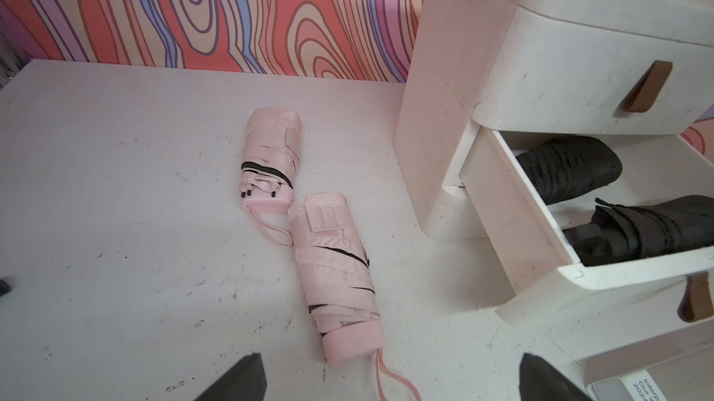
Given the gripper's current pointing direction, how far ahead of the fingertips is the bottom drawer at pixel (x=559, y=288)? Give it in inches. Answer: 2.7in
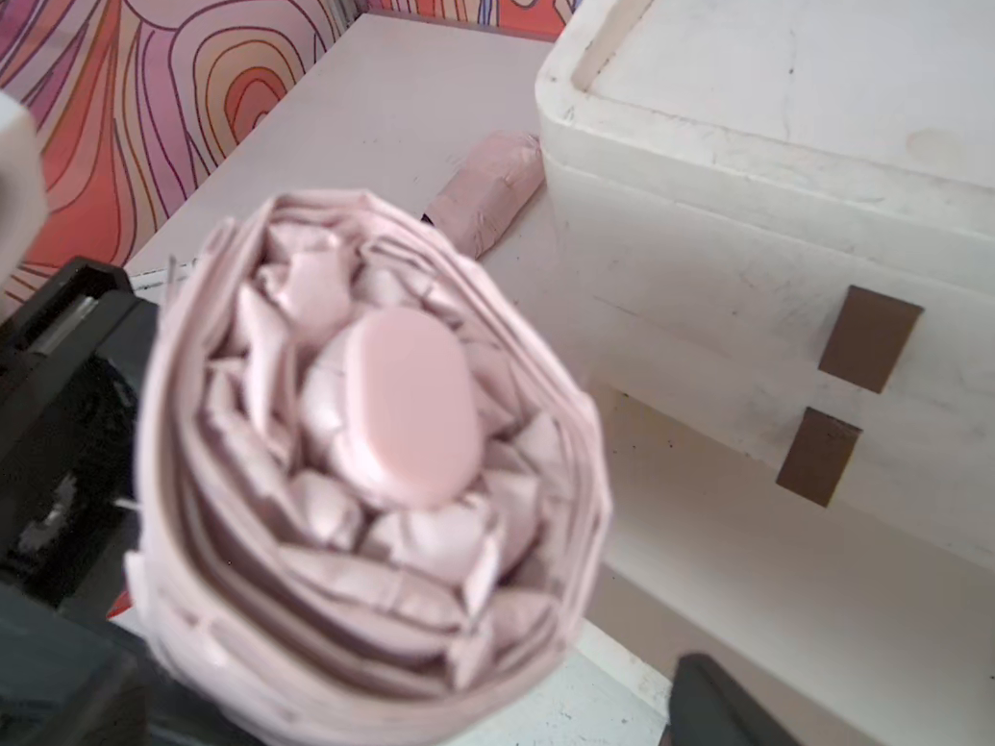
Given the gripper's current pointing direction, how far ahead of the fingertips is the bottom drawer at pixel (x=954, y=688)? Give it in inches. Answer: 5.8in
